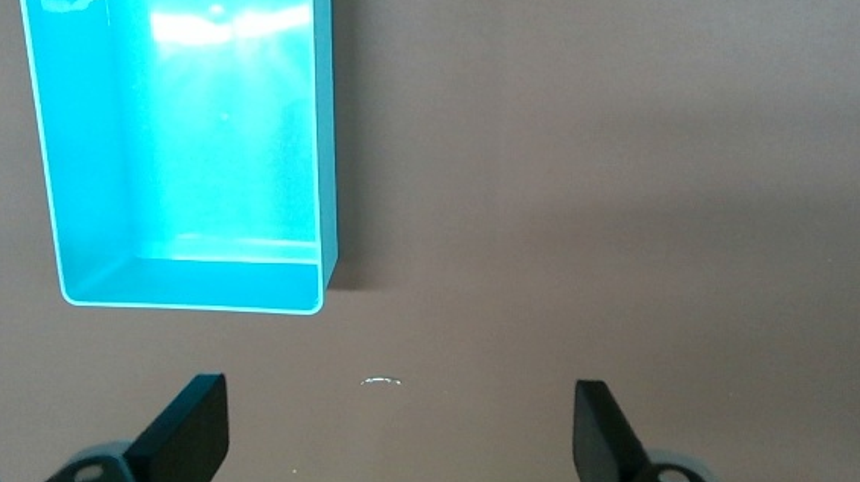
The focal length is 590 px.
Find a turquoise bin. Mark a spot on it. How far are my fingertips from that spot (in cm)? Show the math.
Where the fingertips would meet: at (401, 413), depth ≈ 16.4 cm
Turquoise bin: at (178, 40), depth ≈ 57.2 cm
Forward = object depth − fingertip depth = 57.2 − 16.4 = 40.8 cm
Right of the fingertips ≈ -24.3 cm
Down from the fingertips ≈ -20.9 cm
Straight-line distance = √(forward² + right² + down²) = √(40.8² + (-24.3)² + (-20.9)²) = 51.9 cm
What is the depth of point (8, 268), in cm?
63.4
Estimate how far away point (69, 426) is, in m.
0.674
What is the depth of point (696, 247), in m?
0.589
